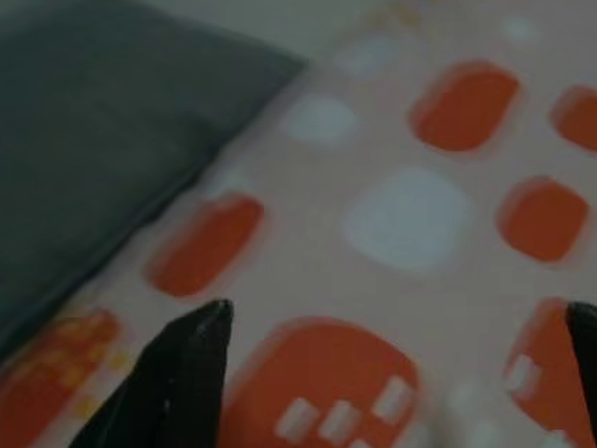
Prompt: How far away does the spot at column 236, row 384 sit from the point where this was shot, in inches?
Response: about 8.7 inches

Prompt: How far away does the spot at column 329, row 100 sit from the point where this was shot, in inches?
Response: about 12.4 inches

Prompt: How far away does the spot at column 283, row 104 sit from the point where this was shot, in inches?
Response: about 13.1 inches

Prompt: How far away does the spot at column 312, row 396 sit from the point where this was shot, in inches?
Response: about 8.4 inches

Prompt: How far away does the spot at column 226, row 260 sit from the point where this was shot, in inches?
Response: about 10.0 inches

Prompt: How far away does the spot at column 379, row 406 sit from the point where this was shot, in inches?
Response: about 8.2 inches

